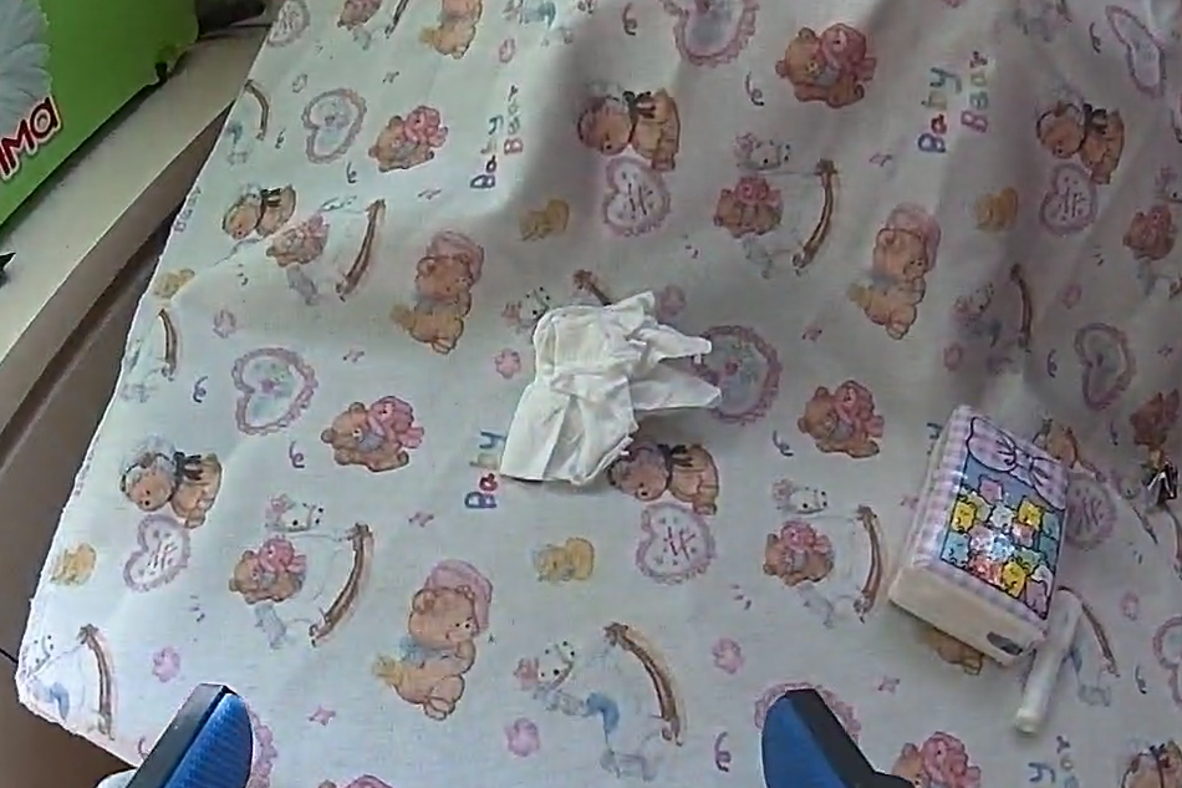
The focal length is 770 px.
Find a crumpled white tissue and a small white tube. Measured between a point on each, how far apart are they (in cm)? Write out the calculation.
Crumpled white tissue: pixel (597, 407), depth ≈ 24.5 cm
Small white tube: pixel (1045, 684), depth ≈ 19.5 cm
Offset in the image plane ≈ 17.0 cm
Depth offset = 24.5 - 19.5 = 5.0 cm
Distance = √(offset in the image plane² + depth offset²) = √(17.0² + 5.0²) = 17.7 cm
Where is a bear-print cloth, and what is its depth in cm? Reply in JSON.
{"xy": [757, 71], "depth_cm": 21.5}
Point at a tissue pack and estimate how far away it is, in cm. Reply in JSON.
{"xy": [987, 550], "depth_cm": 19.9}
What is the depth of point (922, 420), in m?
0.257
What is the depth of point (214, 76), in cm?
38.9
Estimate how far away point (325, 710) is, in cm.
20.8
